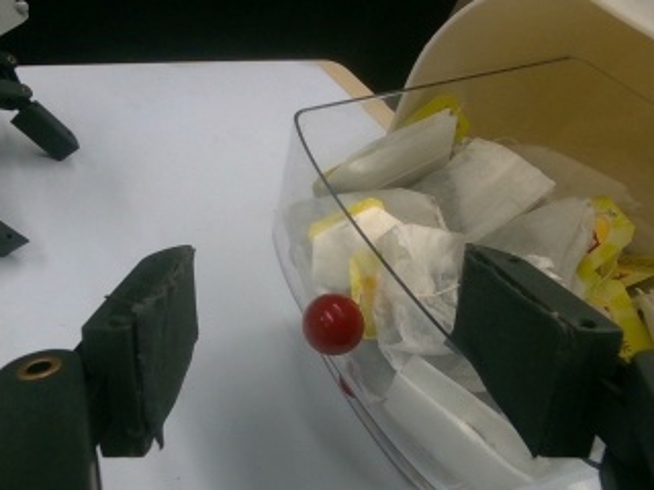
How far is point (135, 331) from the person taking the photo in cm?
6.5

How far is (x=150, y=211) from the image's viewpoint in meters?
0.303

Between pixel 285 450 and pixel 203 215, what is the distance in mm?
170

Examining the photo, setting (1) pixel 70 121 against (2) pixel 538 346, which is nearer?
(2) pixel 538 346

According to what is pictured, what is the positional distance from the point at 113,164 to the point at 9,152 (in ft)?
0.231

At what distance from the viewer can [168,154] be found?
0.349 meters

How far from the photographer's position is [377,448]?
0.243 meters

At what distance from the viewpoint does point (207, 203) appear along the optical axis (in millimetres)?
326

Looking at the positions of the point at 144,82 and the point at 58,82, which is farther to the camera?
the point at 144,82

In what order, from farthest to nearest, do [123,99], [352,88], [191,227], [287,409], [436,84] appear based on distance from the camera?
[352,88] > [123,99] > [191,227] > [287,409] > [436,84]

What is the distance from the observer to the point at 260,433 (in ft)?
0.744

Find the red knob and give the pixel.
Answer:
[334,325]

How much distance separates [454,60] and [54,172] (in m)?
0.273

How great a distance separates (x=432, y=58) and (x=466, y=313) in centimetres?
10.3

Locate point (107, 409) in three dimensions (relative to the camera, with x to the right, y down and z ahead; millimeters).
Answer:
(-33, 25, 64)

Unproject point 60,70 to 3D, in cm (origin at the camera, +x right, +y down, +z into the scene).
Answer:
(-23.9, -15.7, 37.6)

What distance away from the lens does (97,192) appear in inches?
11.73

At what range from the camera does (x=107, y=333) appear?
6.2 centimetres
